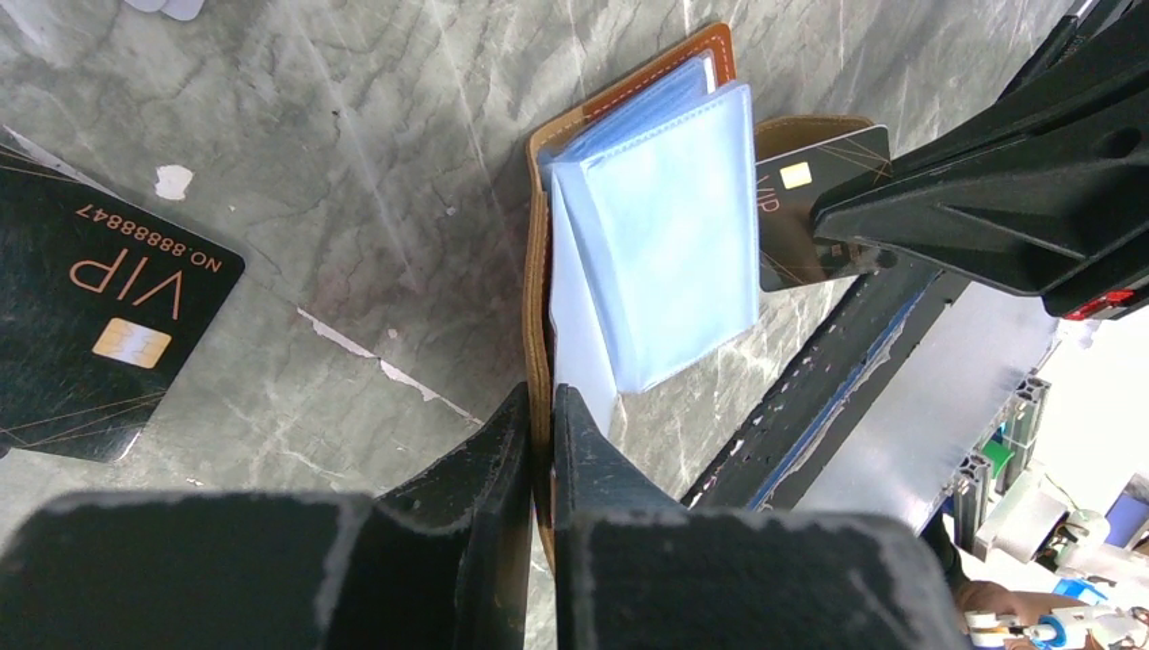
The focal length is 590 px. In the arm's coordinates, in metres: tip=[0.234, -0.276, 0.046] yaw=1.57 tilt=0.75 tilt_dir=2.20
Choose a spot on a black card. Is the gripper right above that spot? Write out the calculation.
Black card: at (117, 283)
Going straight down, the gripper lands at: (478, 340)
Offset right in the image ≈ -0.079 m
Offset up in the image ≈ 0.039 m
Image right, in the arm's axes = (cos(yaw), sin(yaw)) = (cos(1.57), sin(1.57)) = (0.001, 1.000)
Image up, in the arm's axes = (-sin(yaw), cos(yaw)) = (-1.000, 0.001)
Move = offset right * image right + offset up * image up = -0.079 * (0.001, 1.000) + 0.039 * (-1.000, 0.001) = (-0.039, -0.079) m
New position = tip + move = (0.234, -0.276) + (-0.039, -0.079) = (0.195, -0.355) m
Length of the move = sqrt((-0.039)^2 + (-0.079)^2) = 0.088 m
Lined up (within 0.02 m)? 0.088 >= 0.02, so no
